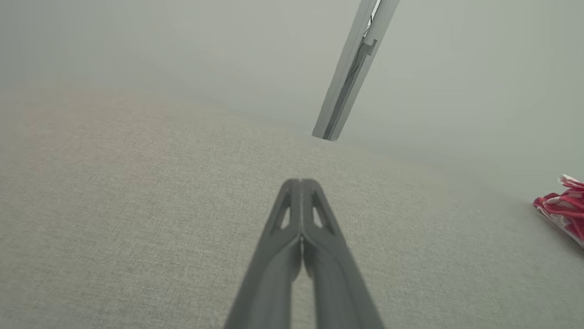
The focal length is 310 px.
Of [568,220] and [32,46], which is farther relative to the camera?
[32,46]

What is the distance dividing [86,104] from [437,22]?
25.93 inches

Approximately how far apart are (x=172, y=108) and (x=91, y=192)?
19.6 cm

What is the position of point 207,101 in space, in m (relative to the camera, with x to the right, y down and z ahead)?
(-0.200, -0.151, 0.740)

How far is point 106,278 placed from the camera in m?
0.194

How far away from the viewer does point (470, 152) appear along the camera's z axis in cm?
79.1

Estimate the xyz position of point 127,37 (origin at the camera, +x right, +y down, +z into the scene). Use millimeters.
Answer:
(-355, -274, 671)

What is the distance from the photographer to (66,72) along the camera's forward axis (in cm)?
71.3

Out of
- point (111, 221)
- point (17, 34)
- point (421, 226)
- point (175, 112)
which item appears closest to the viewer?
point (111, 221)

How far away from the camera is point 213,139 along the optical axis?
0.373 metres

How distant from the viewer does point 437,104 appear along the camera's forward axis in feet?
2.398

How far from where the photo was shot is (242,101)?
0.739m

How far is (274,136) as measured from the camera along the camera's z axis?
0.435m

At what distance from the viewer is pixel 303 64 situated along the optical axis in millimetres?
690

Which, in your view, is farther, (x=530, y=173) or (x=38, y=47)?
(x=530, y=173)

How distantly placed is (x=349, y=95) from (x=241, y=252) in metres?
0.578

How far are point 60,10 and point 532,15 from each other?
100.0 centimetres

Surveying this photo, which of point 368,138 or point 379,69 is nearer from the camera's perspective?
point 379,69

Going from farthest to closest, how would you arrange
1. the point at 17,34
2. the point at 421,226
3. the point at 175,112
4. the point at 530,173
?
the point at 530,173
the point at 17,34
the point at 175,112
the point at 421,226

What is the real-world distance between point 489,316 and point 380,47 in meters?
0.578

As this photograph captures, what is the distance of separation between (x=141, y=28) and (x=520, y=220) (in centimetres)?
78.9

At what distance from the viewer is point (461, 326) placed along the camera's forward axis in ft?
0.769

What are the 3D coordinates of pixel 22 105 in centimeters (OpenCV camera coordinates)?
(-28.8, -6.3, 33.1)
